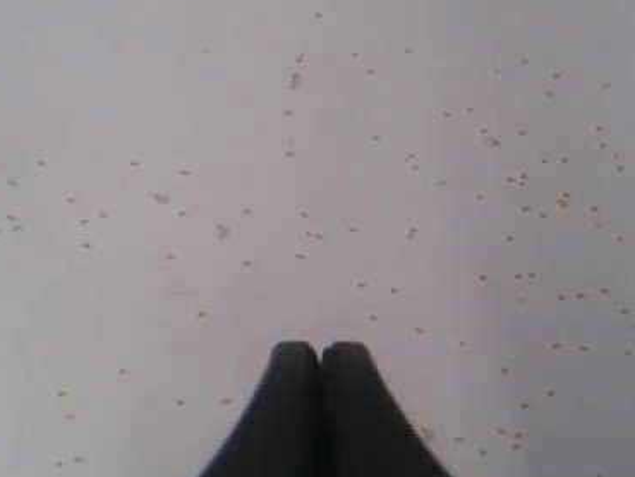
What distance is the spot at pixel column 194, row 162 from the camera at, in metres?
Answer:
About 0.283 m
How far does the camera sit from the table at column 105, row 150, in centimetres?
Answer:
About 28.1 cm
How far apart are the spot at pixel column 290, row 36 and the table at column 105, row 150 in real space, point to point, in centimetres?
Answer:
About 7.6 cm
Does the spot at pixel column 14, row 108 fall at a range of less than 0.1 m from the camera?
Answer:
No
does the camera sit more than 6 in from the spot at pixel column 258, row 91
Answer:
Yes
